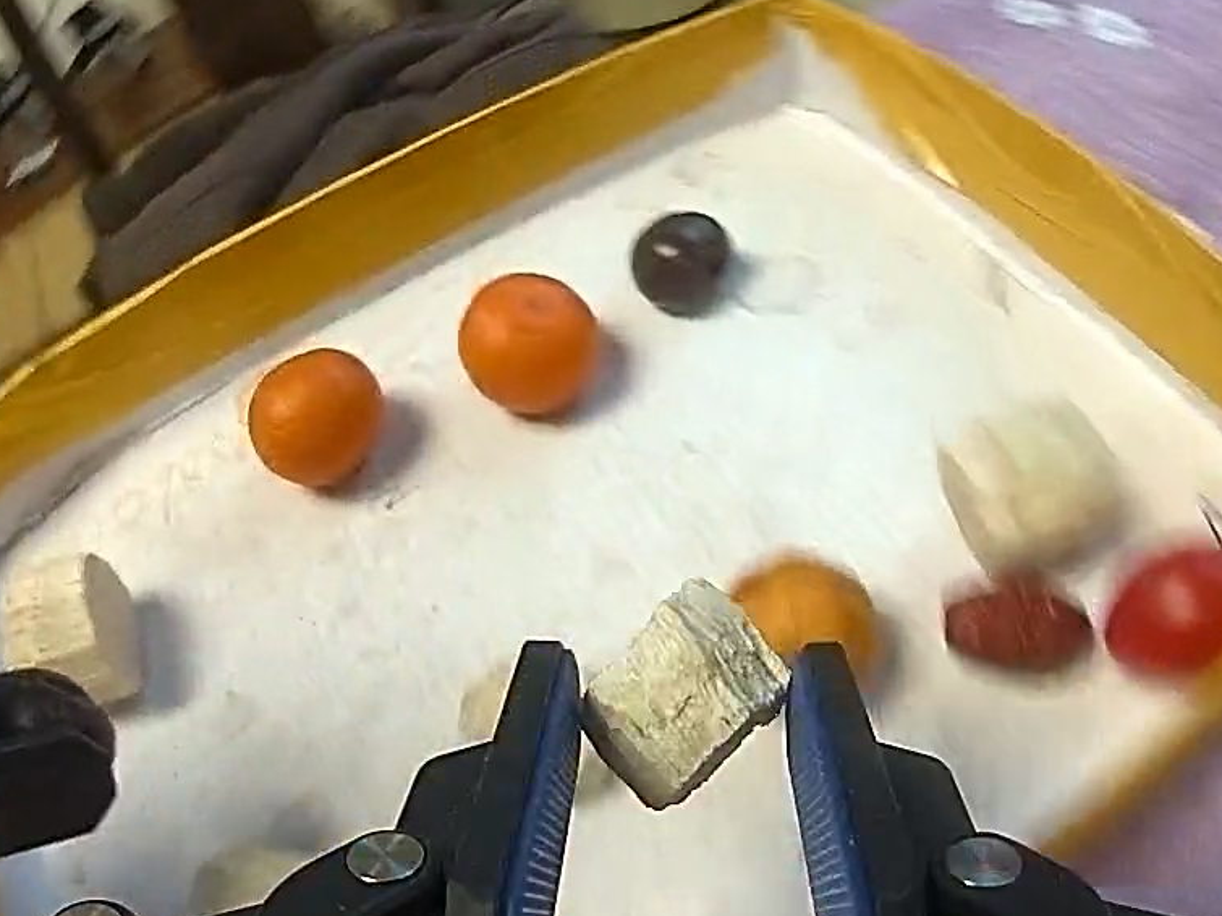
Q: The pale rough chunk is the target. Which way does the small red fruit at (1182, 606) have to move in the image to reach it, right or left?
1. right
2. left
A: 2
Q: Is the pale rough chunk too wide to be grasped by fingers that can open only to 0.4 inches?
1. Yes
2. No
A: 1
